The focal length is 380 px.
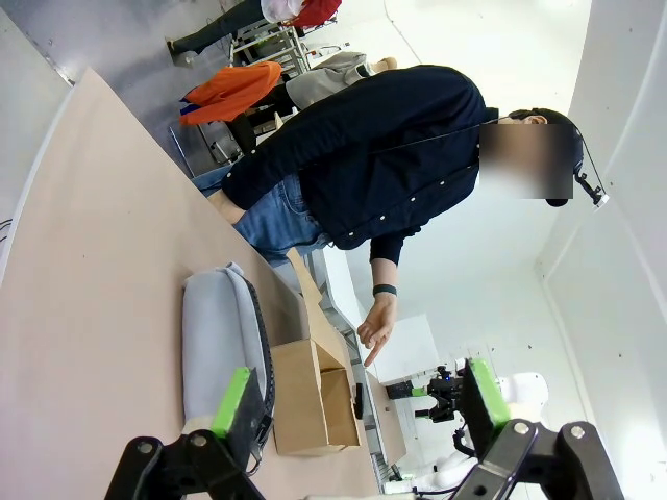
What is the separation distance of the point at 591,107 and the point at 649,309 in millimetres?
1357

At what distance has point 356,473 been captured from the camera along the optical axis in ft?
2.978

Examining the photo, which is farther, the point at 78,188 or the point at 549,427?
the point at 549,427

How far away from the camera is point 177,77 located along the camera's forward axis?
7.684 feet

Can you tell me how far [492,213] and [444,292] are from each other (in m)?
1.167

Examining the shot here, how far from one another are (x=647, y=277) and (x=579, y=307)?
103.4 centimetres

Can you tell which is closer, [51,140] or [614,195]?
[51,140]

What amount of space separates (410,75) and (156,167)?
0.531 meters

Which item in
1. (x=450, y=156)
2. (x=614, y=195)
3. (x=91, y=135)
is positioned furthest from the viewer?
(x=614, y=195)

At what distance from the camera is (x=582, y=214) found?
7.760ft

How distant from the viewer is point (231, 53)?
3.837m

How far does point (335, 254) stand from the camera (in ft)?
5.475

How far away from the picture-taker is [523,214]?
2715 mm

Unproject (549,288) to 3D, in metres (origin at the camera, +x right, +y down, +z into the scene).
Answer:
(2.080, 0.309, 3.233)

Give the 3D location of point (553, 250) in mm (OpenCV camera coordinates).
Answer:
(1951, -48, 2968)

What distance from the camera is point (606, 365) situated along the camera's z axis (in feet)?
7.810

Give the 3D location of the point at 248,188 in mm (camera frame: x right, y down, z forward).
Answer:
(-171, -136, 737)

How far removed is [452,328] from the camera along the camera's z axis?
11.361ft

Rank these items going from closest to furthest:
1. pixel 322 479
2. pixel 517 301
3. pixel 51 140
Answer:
pixel 51 140 < pixel 322 479 < pixel 517 301

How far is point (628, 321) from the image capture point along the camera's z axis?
78.69 inches

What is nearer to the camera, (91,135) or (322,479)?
(91,135)

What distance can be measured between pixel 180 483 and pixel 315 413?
19.86 inches

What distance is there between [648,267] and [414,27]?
2.402 metres
